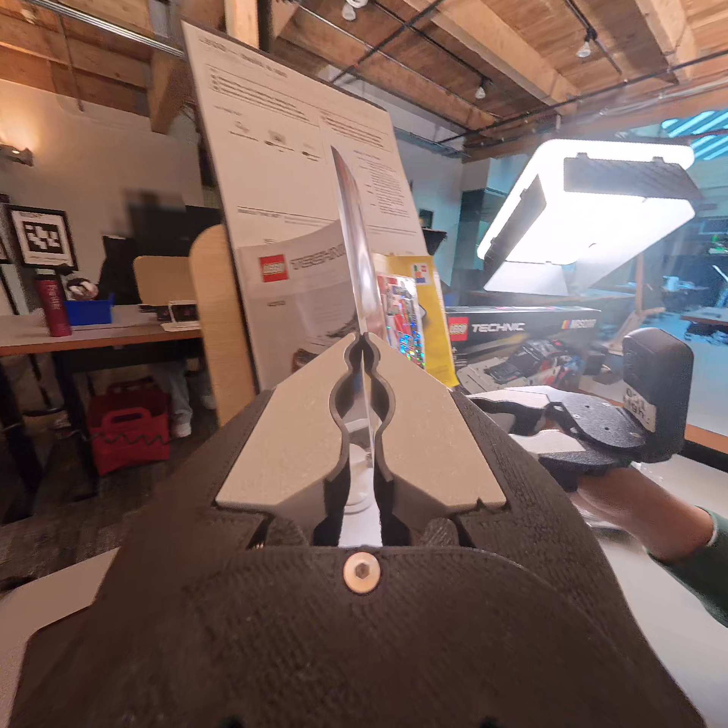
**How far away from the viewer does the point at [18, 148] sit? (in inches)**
About 170.4in.

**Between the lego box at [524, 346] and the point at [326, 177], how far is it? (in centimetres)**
About 44.9cm, straight-line.

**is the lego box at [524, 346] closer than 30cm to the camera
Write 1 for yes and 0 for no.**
0

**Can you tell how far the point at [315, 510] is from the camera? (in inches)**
About 2.7in from the camera.

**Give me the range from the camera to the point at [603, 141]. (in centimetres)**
I'd say 41.5cm.

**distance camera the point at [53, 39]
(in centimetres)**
It's about 374.9cm away.

